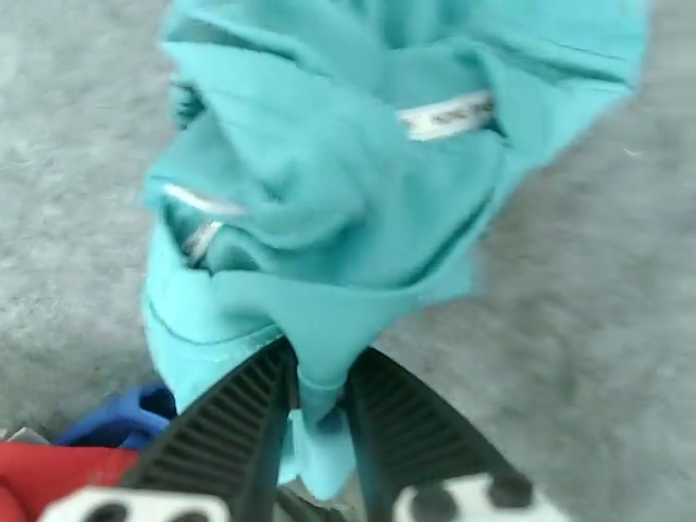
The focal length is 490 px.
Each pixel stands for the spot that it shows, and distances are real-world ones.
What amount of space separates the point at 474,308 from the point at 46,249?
0.178 meters

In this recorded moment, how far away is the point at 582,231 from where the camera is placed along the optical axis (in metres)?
0.186

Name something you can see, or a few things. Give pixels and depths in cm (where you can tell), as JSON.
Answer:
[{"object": "red shirt", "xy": [44, 479], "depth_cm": 18.6}, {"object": "blue shirt", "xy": [121, 418], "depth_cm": 19.8}, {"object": "teal shirt", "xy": [348, 185]}]

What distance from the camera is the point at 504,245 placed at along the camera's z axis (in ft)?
0.623

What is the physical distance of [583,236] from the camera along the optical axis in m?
0.187

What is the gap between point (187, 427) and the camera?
0.305 feet

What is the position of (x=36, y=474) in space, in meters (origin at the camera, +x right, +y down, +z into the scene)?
(-0.118, 0.081, 0.186)

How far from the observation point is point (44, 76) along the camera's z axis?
0.623ft

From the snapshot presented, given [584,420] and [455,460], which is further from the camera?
[584,420]

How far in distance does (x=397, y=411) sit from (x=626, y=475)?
0.163 meters

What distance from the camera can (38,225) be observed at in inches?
8.02

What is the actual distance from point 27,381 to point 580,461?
24.4 centimetres

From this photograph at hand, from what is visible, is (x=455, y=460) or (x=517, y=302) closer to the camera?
(x=455, y=460)

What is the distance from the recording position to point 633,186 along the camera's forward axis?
18.1 centimetres

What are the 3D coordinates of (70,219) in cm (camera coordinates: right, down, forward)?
(-11.3, -1.8, 20.2)

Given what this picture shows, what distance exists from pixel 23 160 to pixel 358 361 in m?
0.166

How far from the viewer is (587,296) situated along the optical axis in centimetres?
19.2

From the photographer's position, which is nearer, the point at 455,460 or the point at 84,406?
the point at 455,460
